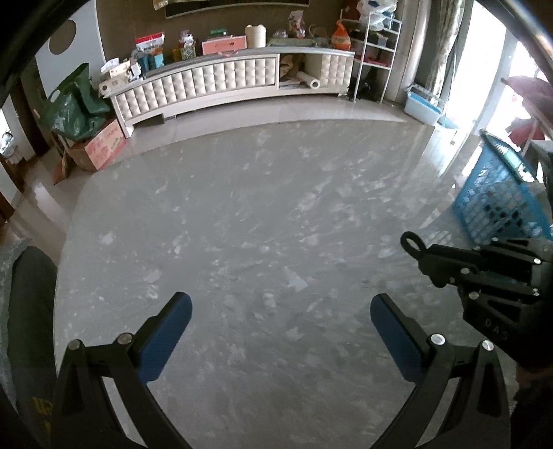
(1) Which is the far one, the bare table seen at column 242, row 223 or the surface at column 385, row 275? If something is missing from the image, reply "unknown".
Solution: the bare table seen at column 242, row 223
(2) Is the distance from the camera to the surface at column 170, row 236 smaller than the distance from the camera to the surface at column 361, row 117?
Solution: yes
